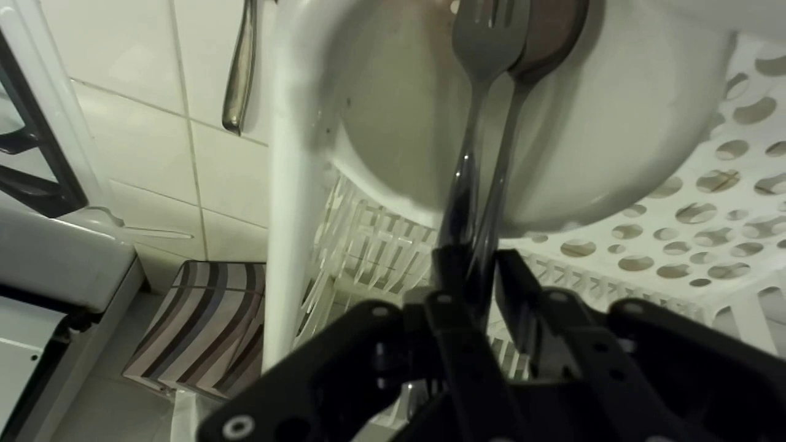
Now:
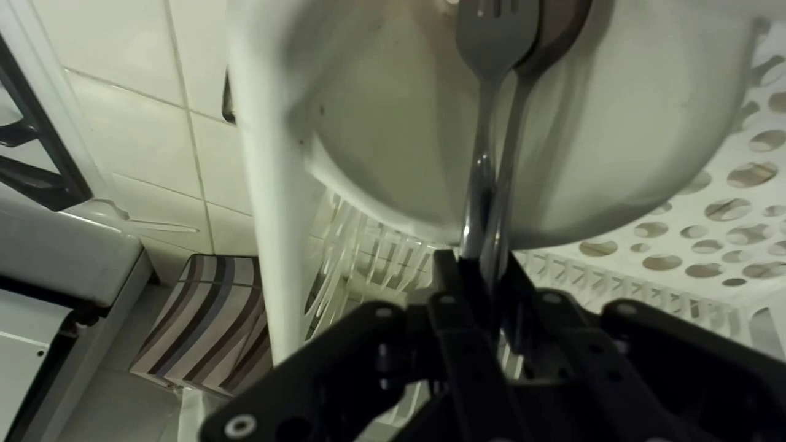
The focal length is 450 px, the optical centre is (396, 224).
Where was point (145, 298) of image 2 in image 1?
[136, 305]
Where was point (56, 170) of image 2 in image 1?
[54, 179]
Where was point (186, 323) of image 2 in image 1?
[180, 328]
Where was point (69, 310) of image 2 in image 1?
[62, 315]
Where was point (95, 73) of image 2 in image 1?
[99, 83]
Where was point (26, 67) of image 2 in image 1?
[30, 77]
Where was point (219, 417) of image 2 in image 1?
on the gripper
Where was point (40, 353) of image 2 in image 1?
[34, 358]
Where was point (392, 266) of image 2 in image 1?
[383, 270]
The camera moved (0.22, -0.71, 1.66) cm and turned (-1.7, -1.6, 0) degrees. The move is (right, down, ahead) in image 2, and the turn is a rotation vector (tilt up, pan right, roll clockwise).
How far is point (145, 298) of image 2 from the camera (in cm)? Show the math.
Match in image 1: (136, 305)
Lens distortion: small
Corrected for the turn = (136, 305) rotated by (1.7, 1.6, 0) degrees = (154, 290)
Shift in x = 154 - 145 = 9 px, too small to triangulate
Estimated depth ≈ 57.7 cm
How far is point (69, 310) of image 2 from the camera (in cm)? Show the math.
Match in image 1: (62, 315)
Lens distortion: small
Corrected for the turn = (62, 315) rotated by (1.7, 1.6, 0) degrees = (83, 300)
Shift in x = 83 - 69 = 14 px
Pixels from centre = 83 - 396 = -313 px
Depth = (focal length × move right - pixels from centre × move ahead) / shift = (450 × 0.22 - (-313) × 1.66) / 14 = (99 - (-519.58)) / 14 = 618.58 / 14 = 44.2 cm
